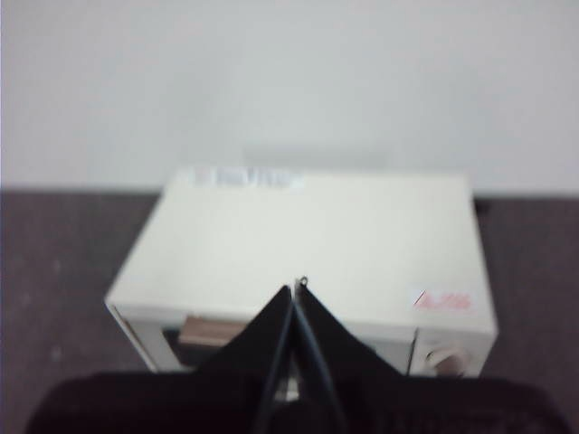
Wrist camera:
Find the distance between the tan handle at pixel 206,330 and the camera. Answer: 0.375 m
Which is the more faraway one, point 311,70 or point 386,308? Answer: point 311,70
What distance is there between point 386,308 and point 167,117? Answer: 0.526 m
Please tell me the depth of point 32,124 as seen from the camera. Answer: 0.748 m
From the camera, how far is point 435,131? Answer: 0.668 m
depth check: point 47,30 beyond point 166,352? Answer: yes
